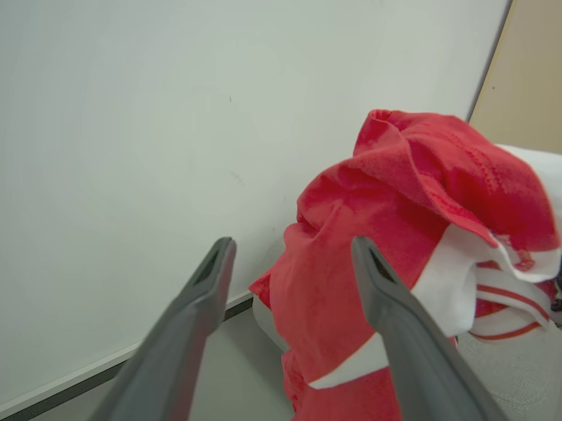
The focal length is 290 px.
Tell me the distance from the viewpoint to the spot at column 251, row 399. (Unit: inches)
25.7
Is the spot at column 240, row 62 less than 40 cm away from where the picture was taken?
Nope
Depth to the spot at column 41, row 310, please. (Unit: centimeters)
49.1
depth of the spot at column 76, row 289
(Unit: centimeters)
51.9
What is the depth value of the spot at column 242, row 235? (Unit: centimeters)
74.6
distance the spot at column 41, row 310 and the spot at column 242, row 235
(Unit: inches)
16.9
